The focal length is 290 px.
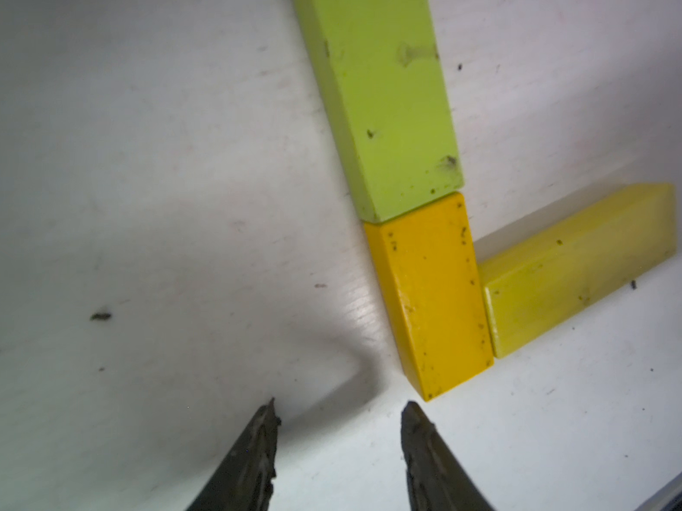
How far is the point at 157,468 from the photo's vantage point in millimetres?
91

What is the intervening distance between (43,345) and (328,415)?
8.5 cm

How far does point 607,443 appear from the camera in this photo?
15.1 cm

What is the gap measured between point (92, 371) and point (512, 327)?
0.129 metres

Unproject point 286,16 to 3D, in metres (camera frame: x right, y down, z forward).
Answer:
(-0.014, -0.059, 0.076)

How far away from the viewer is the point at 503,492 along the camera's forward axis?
0.137 meters

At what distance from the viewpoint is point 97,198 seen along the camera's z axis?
0.239 ft

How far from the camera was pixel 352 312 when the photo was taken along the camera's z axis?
99 mm

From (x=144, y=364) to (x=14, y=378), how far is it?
30 millimetres

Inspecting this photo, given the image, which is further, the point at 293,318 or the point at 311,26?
the point at 293,318

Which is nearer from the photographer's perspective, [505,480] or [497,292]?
[497,292]

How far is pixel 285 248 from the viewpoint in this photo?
0.088 meters

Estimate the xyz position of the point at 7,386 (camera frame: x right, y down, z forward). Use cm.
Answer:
(-8.7, 3.2, 7.6)

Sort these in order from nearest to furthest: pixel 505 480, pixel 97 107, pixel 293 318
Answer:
1. pixel 97 107
2. pixel 293 318
3. pixel 505 480

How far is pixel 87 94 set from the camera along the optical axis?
6.8 cm

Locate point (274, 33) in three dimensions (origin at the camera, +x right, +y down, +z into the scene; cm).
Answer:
(-1.7, -5.5, 7.6)

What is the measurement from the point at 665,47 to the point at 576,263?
0.088 m

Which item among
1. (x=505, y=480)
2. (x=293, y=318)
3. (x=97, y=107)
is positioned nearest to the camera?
(x=97, y=107)

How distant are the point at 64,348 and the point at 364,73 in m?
0.103

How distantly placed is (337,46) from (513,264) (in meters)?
0.081

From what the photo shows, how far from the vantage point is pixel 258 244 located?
0.085 meters

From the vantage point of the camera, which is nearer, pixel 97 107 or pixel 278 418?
pixel 97 107

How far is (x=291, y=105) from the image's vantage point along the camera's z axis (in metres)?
0.080
